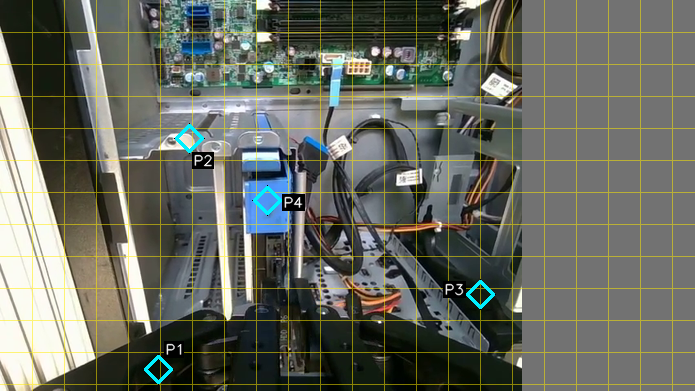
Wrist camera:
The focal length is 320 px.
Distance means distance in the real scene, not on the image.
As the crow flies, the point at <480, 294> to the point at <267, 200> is 180 mm.
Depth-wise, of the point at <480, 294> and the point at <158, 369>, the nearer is the point at <158, 369>.
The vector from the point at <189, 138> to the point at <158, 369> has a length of 88 mm.
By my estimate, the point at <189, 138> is 137 mm from the camera.
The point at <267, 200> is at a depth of 150 mm.
